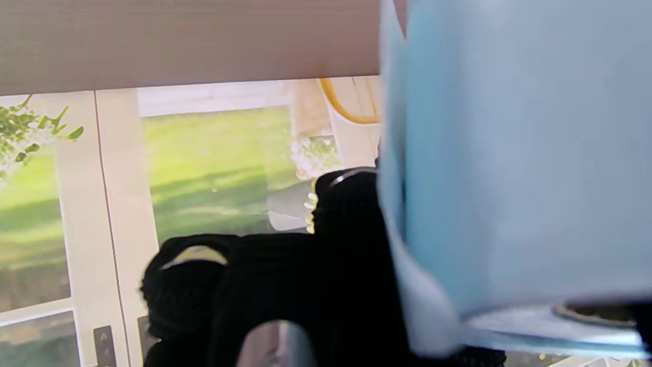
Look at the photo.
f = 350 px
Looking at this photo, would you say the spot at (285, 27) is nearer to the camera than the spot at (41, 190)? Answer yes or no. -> yes
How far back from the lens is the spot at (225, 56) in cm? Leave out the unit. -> 35.4
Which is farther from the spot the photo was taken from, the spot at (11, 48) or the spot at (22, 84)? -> spot at (22, 84)
